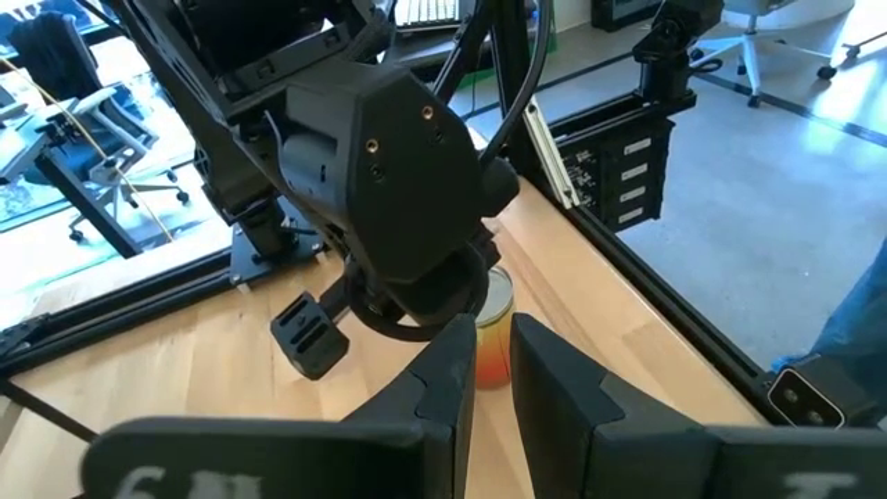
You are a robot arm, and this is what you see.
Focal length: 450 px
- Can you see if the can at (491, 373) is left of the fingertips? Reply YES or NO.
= NO
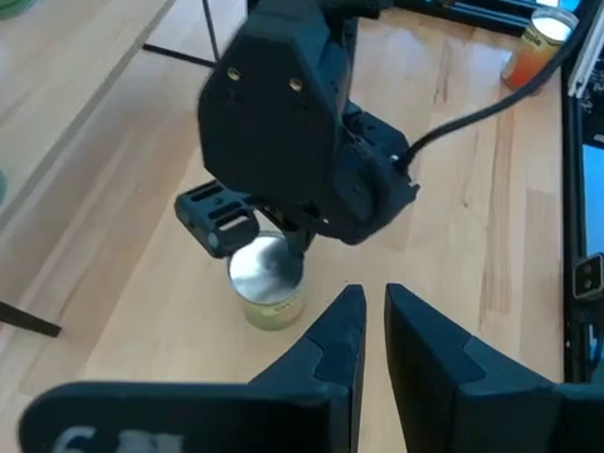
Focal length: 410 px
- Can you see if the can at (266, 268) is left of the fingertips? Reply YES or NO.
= YES
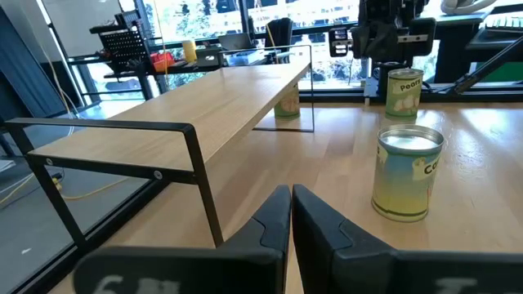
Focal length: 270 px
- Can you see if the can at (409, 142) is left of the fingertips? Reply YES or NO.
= NO
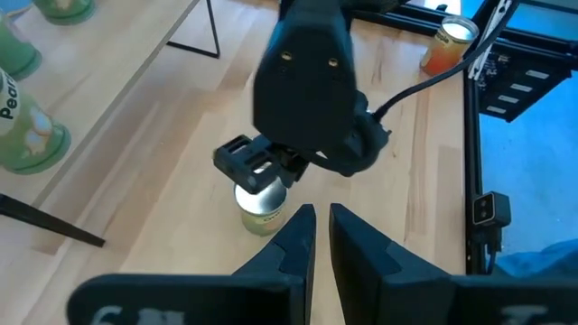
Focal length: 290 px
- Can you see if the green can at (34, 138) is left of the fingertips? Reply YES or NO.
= YES
